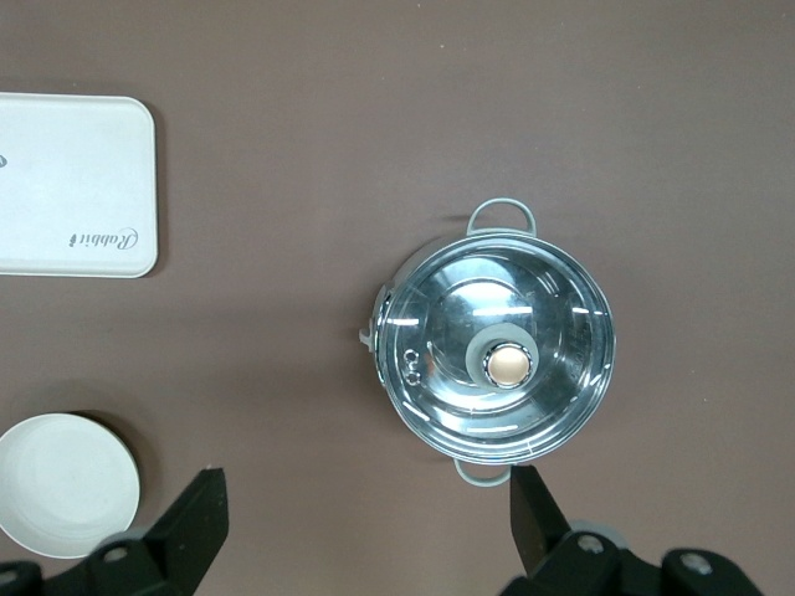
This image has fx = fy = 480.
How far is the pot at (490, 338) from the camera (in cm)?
49.2
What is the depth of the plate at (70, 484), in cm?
65.8
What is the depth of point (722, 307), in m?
0.620
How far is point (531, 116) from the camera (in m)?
0.592
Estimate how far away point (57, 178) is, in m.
0.591
